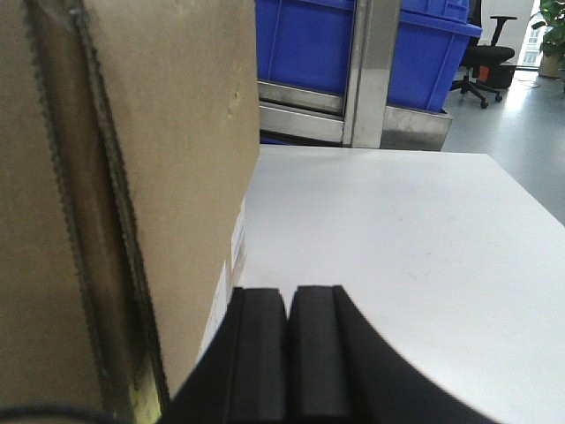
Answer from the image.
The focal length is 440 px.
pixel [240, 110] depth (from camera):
27.2 centimetres.
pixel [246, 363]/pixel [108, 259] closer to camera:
Pixel [246, 363].
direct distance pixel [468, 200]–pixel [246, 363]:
56.5 centimetres.
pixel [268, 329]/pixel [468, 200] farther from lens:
Pixel [468, 200].
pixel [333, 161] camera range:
68.1 centimetres.
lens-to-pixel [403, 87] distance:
76.8 centimetres.
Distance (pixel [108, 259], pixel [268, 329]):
4.9 centimetres.
